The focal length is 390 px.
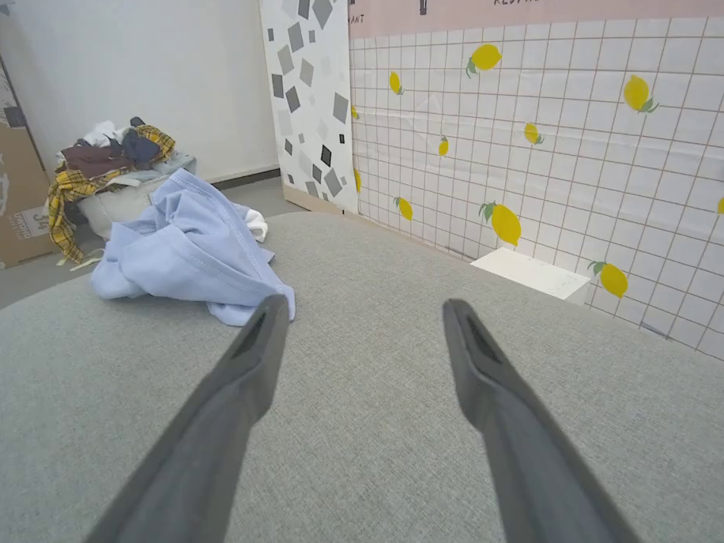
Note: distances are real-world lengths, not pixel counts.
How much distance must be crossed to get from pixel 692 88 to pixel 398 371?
62.4 centimetres

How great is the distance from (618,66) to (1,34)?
1.737m

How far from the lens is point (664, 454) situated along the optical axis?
21.2cm

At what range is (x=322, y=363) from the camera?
0.285 metres

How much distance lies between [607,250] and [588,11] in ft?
1.315

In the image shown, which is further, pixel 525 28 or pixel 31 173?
pixel 31 173

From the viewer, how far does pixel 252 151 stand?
1.889 metres

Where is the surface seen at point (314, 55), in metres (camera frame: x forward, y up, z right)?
(1.175, 0.657, -0.144)

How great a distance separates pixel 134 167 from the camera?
1232 mm

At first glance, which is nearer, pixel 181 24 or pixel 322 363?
pixel 322 363

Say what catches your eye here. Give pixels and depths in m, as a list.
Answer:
- garment (186,250): 0.312 m
- lemon-patterned tiled wall (597,148): 0.680 m

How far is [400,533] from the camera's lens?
0.183 m

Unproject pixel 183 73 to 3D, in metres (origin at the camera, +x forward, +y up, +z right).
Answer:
(1.578, 0.820, -0.740)

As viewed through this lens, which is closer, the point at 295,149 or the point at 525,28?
the point at 525,28

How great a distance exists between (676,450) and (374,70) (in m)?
1.026

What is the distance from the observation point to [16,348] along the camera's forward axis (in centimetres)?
32.9

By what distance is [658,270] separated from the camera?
66.9cm

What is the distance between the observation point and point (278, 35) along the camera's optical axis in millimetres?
1282
